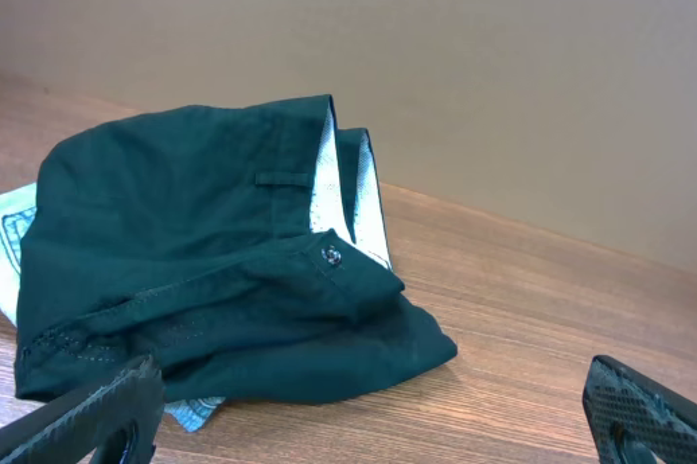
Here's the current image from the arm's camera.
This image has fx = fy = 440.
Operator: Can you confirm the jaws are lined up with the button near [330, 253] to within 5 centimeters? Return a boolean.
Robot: false
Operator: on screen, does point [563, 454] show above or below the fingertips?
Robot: below
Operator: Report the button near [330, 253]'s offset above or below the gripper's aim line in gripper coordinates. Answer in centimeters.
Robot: 7.8 centimeters down
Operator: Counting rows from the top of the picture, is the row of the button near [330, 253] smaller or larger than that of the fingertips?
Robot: smaller
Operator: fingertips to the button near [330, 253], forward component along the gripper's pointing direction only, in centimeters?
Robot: 18.8 centimeters
